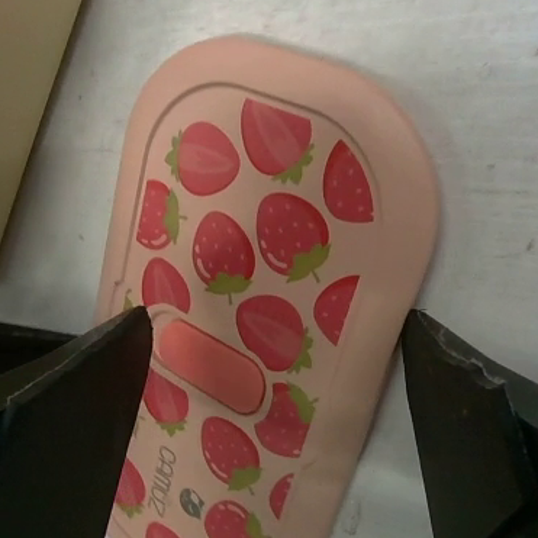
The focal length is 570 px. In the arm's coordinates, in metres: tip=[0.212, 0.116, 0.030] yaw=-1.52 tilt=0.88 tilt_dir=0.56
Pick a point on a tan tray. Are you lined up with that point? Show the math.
Tan tray: at (10, 96)
Spot straight below the gripper: (294, 317)
Error right in the image ≈ -0.098 m
Error up in the image ≈ 0.064 m
Image right, in the arm's axes = (cos(yaw), sin(yaw)) = (cos(-1.52), sin(-1.52)) = (0.051, -0.999)
Image up, in the arm's axes = (-sin(yaw), cos(yaw)) = (0.999, 0.051)
Move = error right × image right + error up × image up = -0.098 × (0.051, -0.999) + 0.064 × (0.999, 0.051) = (0.059, 0.101) m
Target = tip + move = (0.212, 0.116) + (0.059, 0.101) = (0.271, 0.217) m
Distance to move = √(0.059² + 0.101²) = 0.117 m
Lined up (within 0.02 m)? 0.117 ≥ 0.02, so no
